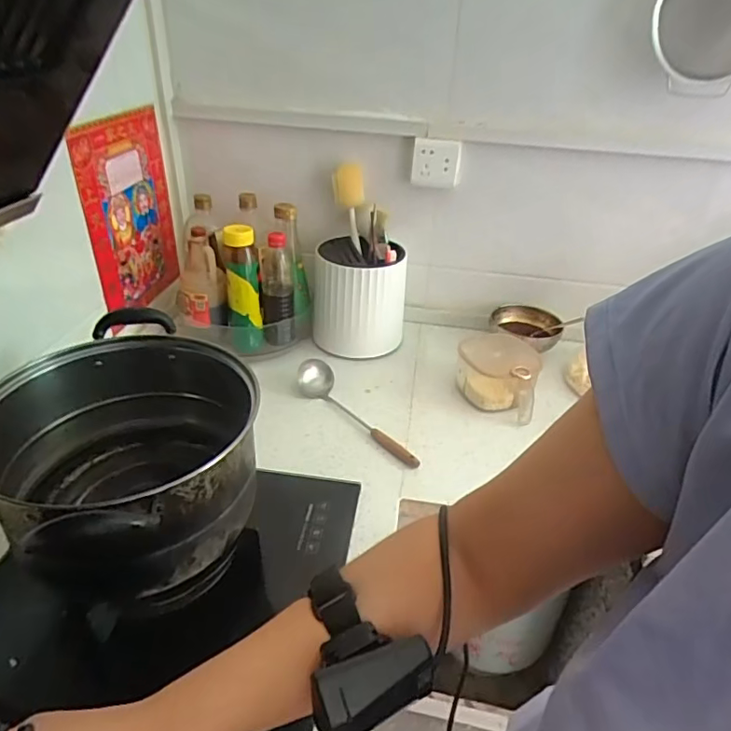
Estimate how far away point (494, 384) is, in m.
0.94
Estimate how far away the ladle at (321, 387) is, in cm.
93.1
